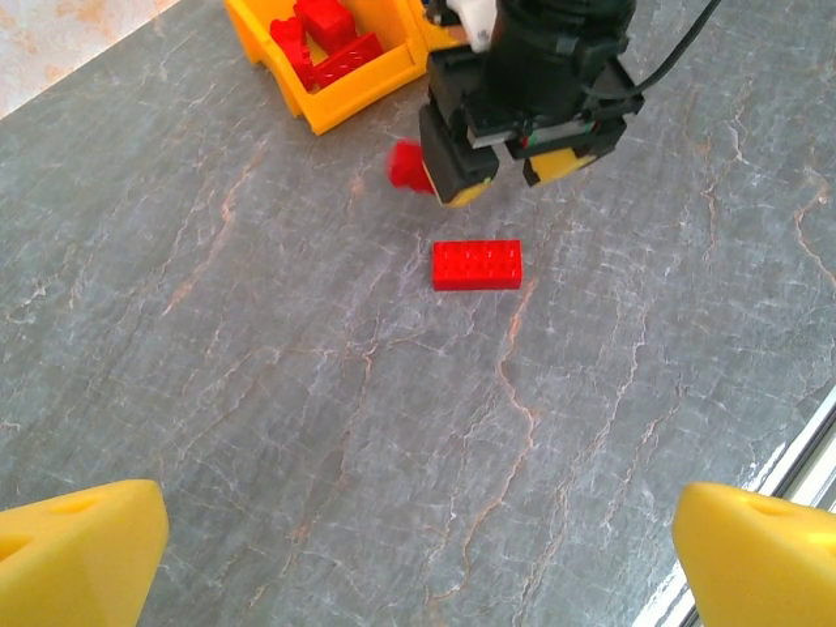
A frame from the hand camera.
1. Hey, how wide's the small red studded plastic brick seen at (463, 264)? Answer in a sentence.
It measures about 1.4 inches.
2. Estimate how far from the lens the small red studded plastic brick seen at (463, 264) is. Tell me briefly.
14.6 inches, roughly.
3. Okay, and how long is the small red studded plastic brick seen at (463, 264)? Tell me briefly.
2.5 inches end to end.
